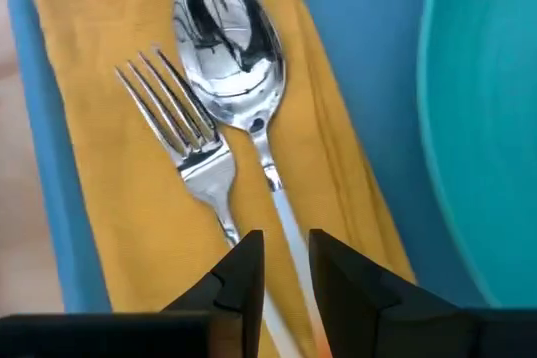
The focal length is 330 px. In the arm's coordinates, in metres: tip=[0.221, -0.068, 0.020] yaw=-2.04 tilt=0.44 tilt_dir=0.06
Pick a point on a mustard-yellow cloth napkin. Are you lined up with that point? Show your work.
Mustard-yellow cloth napkin: at (162, 245)
Going straight down, the gripper lands at: (288, 233)
Gap right in the picture: about -0.052 m
Gap up in the picture: about -0.006 m
Picture right, in the arm's axes = (cos(yaw), sin(yaw)) = (cos(-2.04), sin(-2.04)) = (-0.452, -0.892)
Picture up, in the arm's axes = (-sin(yaw), cos(yaw)) = (0.892, -0.452)
Move = gap right * picture right + gap up * picture up = -0.052 * (-0.452, -0.892) + (-0.006) * (0.892, -0.452) = (0.018, 0.049) m
Goal = tip + move = (0.221, -0.068) + (0.018, 0.049) = (0.239, -0.019) m
Length of the move = sqrt(0.018^2 + 0.049^2) = 0.052 m
Lined up (within 0.02 m)? 0.052 >= 0.02, so no
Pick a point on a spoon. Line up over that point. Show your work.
Spoon: at (231, 54)
Going straight down, the gripper lands at: (288, 233)
Gap right in the picture: about -0.023 m
Gap up in the picture: about 0.072 m
Picture right, in the arm's axes = (cos(yaw), sin(yaw)) = (cos(-2.04), sin(-2.04)) = (-0.452, -0.892)
Picture up, in the arm's axes = (-sin(yaw), cos(yaw)) = (0.892, -0.452)
Move = gap right * picture right + gap up * picture up = -0.023 * (-0.452, -0.892) + 0.072 * (0.892, -0.452) = (0.075, -0.012) m
Goal = tip + move = (0.221, -0.068) + (0.075, -0.012) = (0.296, -0.080) m
Length of the move = sqrt(0.075^2 + (-0.012)^2) = 0.076 m
Lined up before moving (within 0.02 m)? 0.076 >= 0.02, so no
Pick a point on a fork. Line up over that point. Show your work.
Fork: at (193, 143)
Going straight down, the gripper lands at: (288, 233)
Gap right in the picture: about -0.039 m
Gap up in the picture: about 0.036 m
Picture right, in the arm's axes = (cos(yaw), sin(yaw)) = (cos(-2.04), sin(-2.04)) = (-0.452, -0.892)
Picture up, in the arm's axes = (-sin(yaw), cos(yaw)) = (0.892, -0.452)
Move = gap right * picture right + gap up * picture up = -0.039 * (-0.452, -0.892) + 0.036 * (0.892, -0.452) = (0.050, 0.019) m
Goal = tip + move = (0.221, -0.068) + (0.050, 0.019) = (0.271, -0.049) m
Length of the move = sqrt(0.050^2 + 0.019^2) = 0.053 m
Lined up before moving (within 0.02 m)? 0.053 >= 0.02, so no
